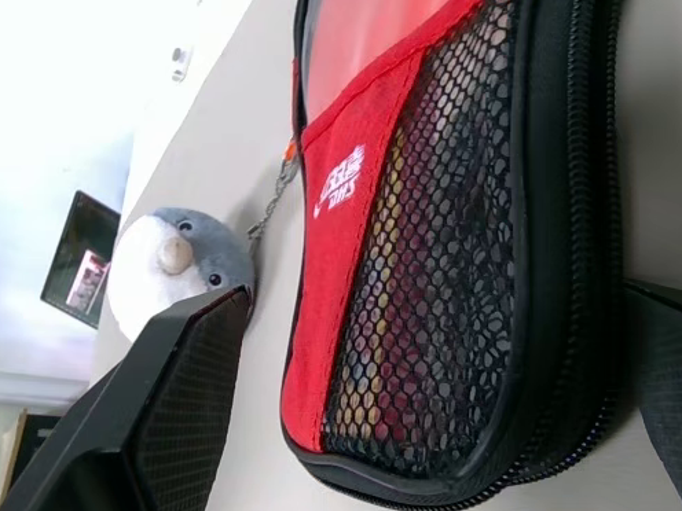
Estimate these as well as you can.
camera to point (x=563, y=85) distance pls
No need to be exact.
about 9cm

From where the camera stands, is point (x=184, y=13) or point (x=528, y=297) closer?
point (x=528, y=297)

Depth to point (x=200, y=276), please. No need to be exact.
about 25cm

Tell me how far into the scene point (x=223, y=401) sits, measured from the camera. No need to be exact.
about 9cm

please estimate depth for point (x=367, y=441)
No need to be exact.
about 12cm

